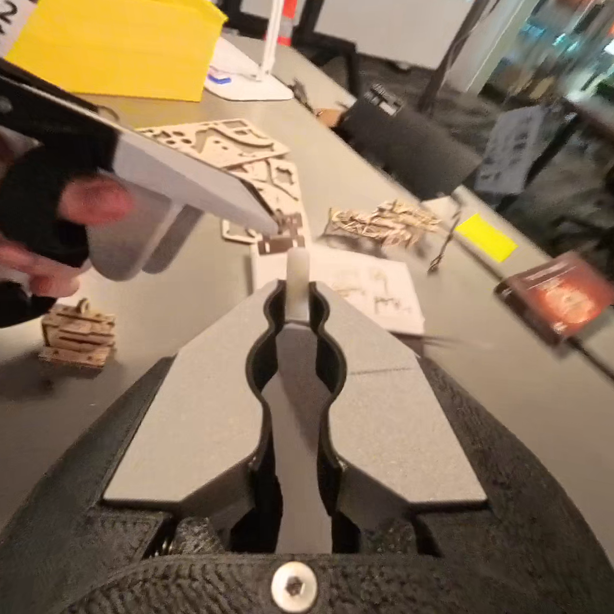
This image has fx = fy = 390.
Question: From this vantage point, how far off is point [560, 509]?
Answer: The depth is 0.063 metres.

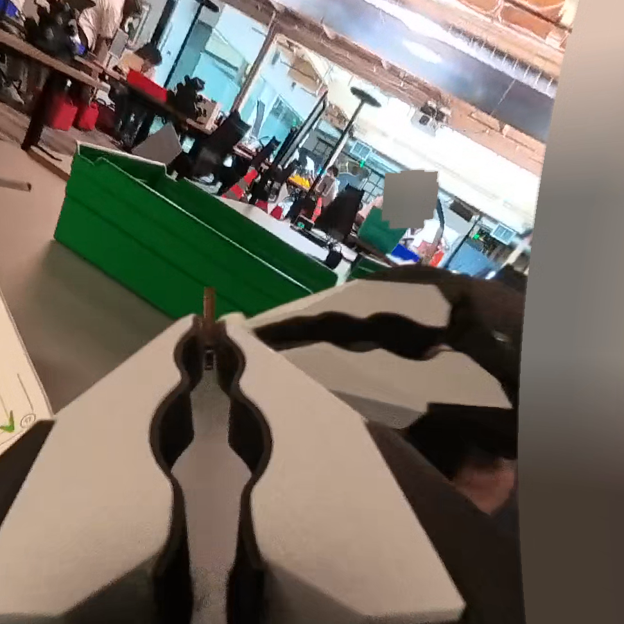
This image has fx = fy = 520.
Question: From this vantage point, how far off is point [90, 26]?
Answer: The depth is 4.439 metres.

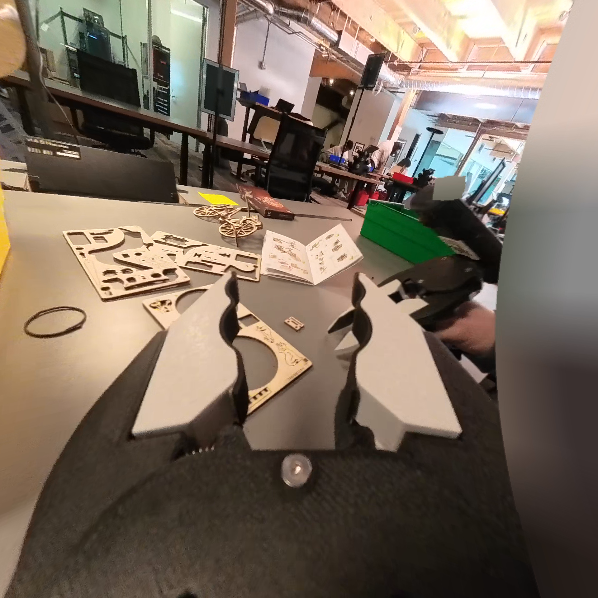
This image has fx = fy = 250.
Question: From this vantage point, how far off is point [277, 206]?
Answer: The depth is 0.686 metres.

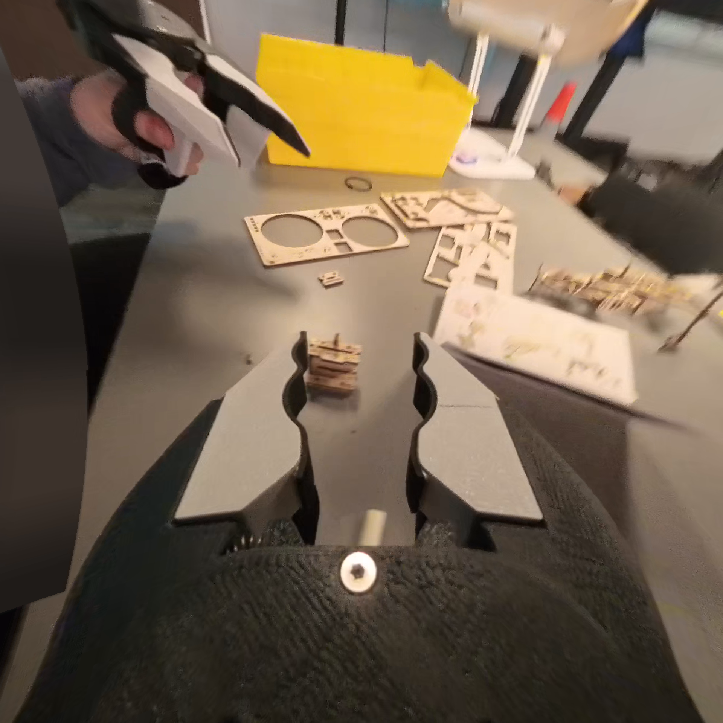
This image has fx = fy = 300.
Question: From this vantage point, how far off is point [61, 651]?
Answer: The depth is 0.045 metres.

